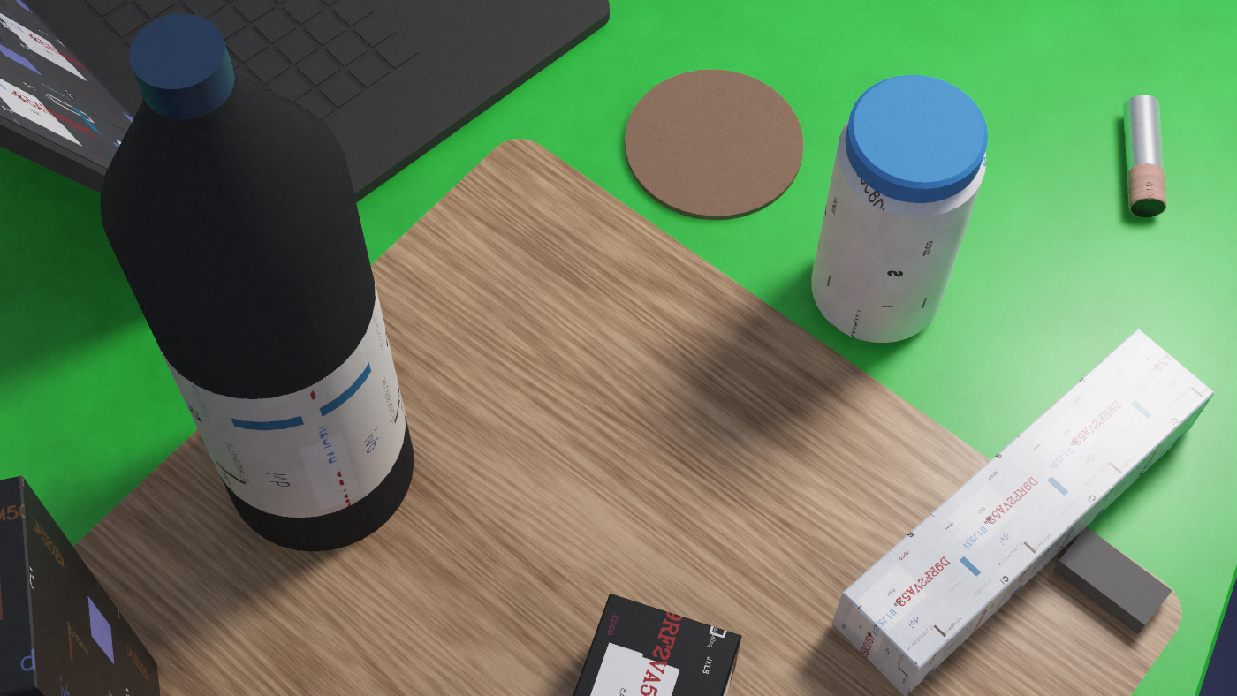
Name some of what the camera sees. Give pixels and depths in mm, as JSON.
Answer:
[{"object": "block", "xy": [1112, 580], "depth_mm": 782}, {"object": "box", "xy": [1019, 510], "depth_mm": 768}]

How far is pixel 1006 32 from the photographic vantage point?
948 mm

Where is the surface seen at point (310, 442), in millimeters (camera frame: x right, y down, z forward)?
(-125, 38, 704)

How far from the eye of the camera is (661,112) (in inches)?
36.05

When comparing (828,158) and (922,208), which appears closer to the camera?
(922,208)

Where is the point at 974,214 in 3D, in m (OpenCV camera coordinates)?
(0.182, -0.069, 0.891)

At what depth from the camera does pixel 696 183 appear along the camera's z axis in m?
0.894

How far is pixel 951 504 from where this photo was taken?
76.9cm

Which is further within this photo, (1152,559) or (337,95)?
(337,95)

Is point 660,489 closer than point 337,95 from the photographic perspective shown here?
Yes

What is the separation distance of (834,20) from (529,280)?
0.764 ft

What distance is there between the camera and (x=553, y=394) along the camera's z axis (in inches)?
33.04

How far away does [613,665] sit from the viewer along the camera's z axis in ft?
2.391

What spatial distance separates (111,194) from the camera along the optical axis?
60.0 cm

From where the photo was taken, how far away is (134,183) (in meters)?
0.583

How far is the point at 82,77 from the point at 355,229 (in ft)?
1.038

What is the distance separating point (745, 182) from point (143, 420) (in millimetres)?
323

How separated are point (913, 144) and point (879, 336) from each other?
0.421 ft
